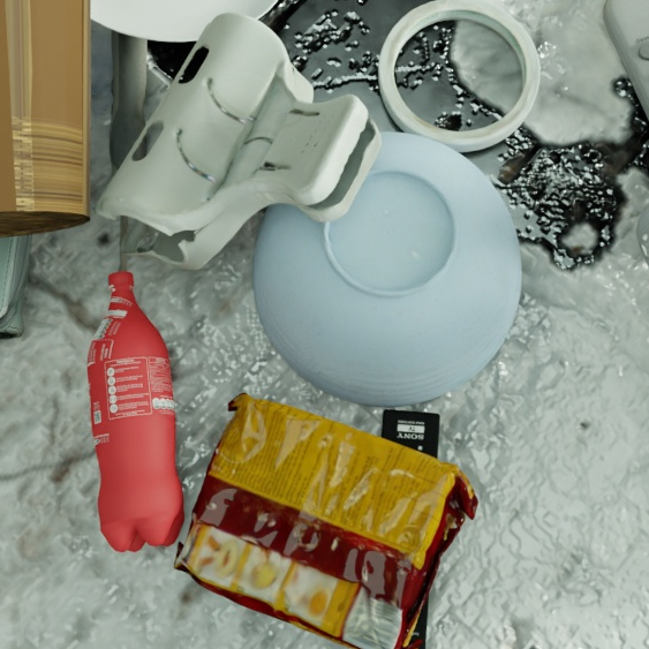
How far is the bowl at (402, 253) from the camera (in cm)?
54.8
